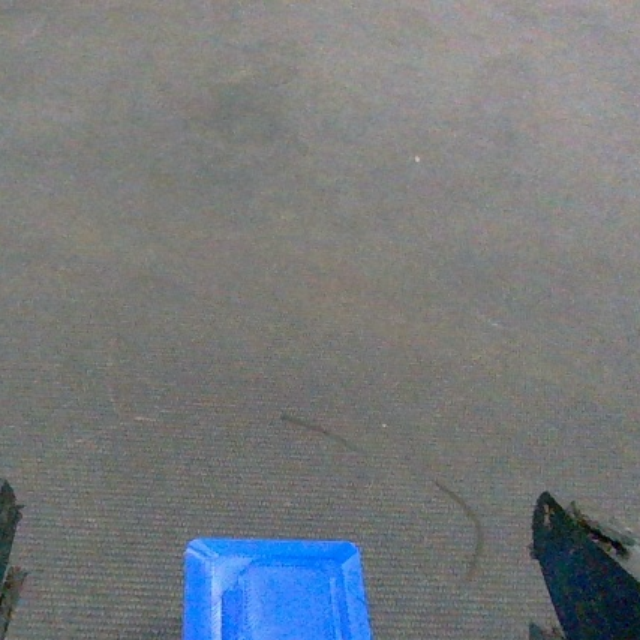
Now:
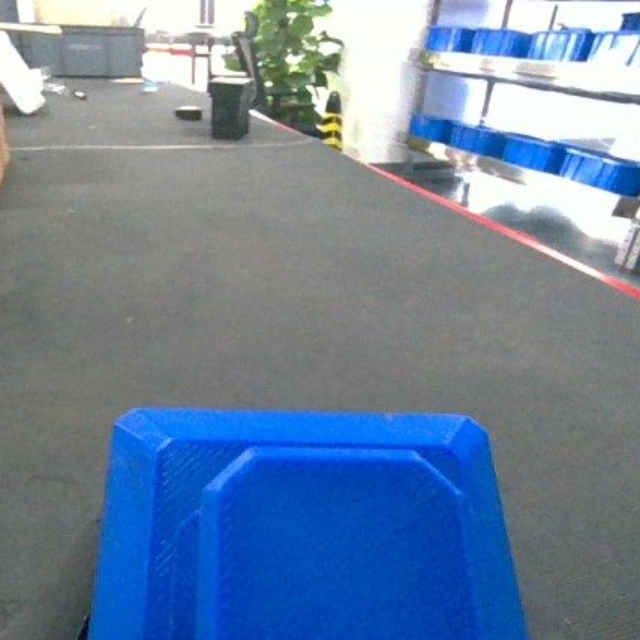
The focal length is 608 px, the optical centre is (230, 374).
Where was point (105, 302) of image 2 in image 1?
[378, 120]
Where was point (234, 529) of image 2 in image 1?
moved
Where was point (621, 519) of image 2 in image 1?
out of view
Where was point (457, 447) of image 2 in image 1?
on the gripper
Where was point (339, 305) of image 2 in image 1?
out of view
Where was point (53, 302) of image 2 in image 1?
[303, 107]
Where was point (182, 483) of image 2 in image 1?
moved
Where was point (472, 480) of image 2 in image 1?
on the gripper
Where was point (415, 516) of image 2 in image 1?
moved
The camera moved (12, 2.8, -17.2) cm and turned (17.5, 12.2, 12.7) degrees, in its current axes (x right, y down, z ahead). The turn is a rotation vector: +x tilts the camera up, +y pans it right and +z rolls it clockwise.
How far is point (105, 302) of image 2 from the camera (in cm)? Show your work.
Match in image 1: (378, 120)
Lens distortion: small
With the camera's turn undone = (378, 120) rotated by (-17.5, -12.2, -12.7) degrees = (206, 311)
Parallax in x = 206 − 105 = 101 px
Pixels from centre = 206 − 230 = -24 px
Depth = (focal length × move right − pixels from centre × move ahead) ÷ parallax = (608 × 12 − (-24) × (-17.2)) ÷ 101 = (7296 − 412.8) ÷ 101 = 6883.2 ÷ 101 = 68.2 cm
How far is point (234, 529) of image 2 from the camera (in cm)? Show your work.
Match in image 1: it moved, so can't triangulate
Depth by eye ≈ 6.4 cm
